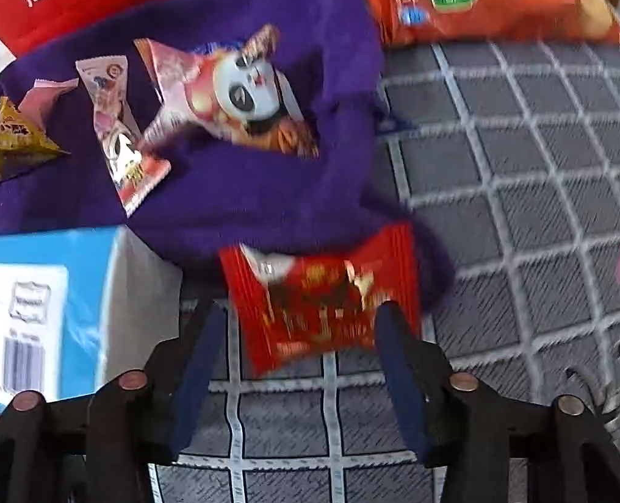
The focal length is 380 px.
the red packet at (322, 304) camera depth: 13.5 cm.
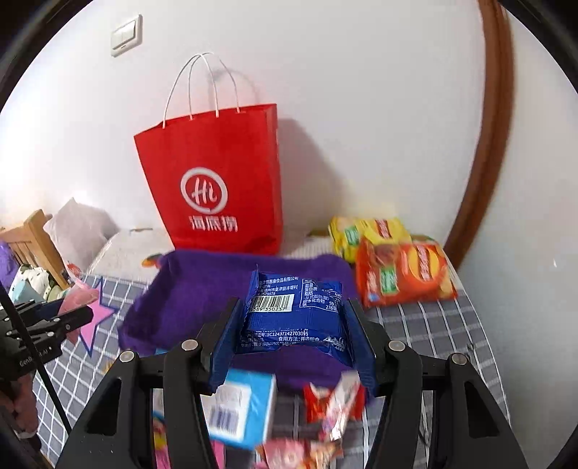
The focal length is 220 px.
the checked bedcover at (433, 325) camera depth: 30.0 cm.
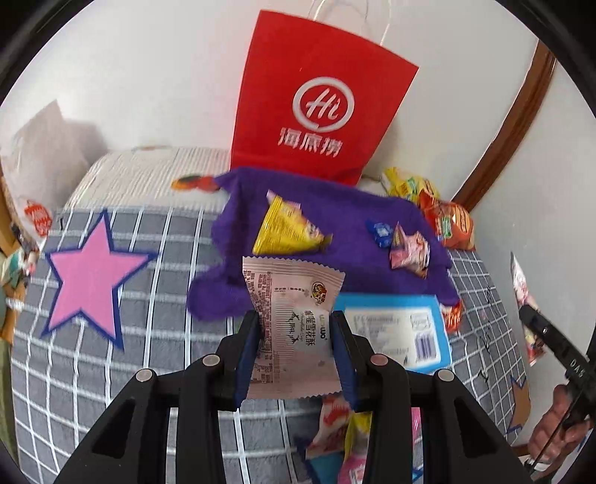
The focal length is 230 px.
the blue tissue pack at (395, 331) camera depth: 19.2 cm.
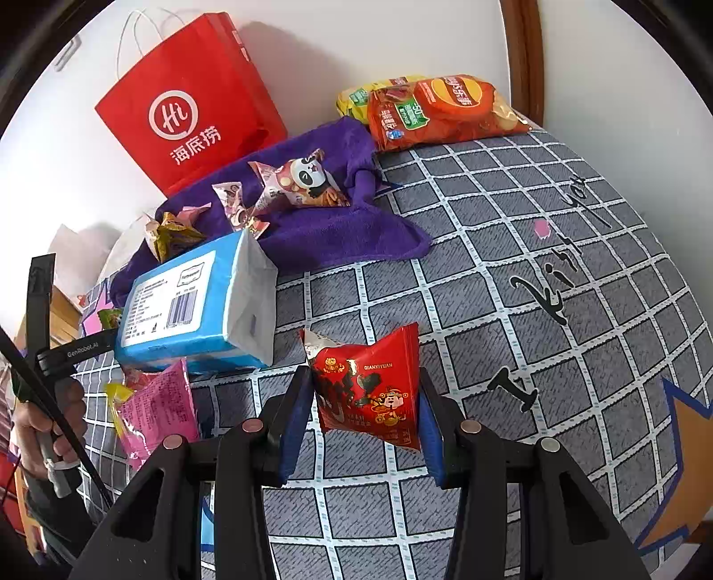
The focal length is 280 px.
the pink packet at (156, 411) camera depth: 13.5 cm.
